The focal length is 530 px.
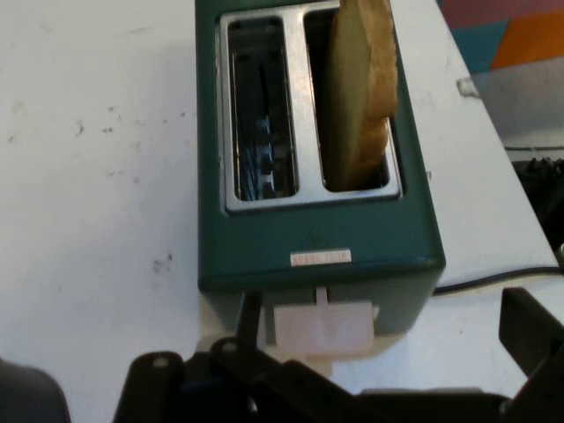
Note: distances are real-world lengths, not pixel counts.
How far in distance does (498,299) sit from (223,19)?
28.3 cm

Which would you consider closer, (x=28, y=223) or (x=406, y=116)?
(x=406, y=116)

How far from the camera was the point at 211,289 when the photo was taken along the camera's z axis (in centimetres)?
26.9

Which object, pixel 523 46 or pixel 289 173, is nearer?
pixel 289 173

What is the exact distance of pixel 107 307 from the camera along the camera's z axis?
427mm

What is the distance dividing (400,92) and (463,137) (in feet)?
0.618

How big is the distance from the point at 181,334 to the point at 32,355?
0.116m

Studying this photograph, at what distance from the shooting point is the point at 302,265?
0.264 m

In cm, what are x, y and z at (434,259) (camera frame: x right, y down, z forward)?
(7.4, 2.4, 26.1)

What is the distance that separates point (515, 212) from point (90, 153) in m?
0.374

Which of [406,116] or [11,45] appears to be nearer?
[406,116]

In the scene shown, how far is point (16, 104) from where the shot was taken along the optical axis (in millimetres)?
525

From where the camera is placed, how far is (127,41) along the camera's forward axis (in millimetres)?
549

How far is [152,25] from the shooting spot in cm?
55.6

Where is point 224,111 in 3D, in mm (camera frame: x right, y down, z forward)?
(-34, -58, 312)

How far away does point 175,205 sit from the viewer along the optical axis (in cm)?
46.3

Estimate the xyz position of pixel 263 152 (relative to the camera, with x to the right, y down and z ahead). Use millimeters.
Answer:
(-14, -44, 397)

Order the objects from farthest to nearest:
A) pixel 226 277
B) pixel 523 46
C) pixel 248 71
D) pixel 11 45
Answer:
pixel 523 46 → pixel 11 45 → pixel 248 71 → pixel 226 277

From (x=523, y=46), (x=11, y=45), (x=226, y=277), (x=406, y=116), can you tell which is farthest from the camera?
(x=523, y=46)

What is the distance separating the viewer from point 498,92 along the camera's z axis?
1161 millimetres

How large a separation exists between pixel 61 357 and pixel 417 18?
1.459ft

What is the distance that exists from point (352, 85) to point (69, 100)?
341 mm

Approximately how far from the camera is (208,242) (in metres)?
0.274
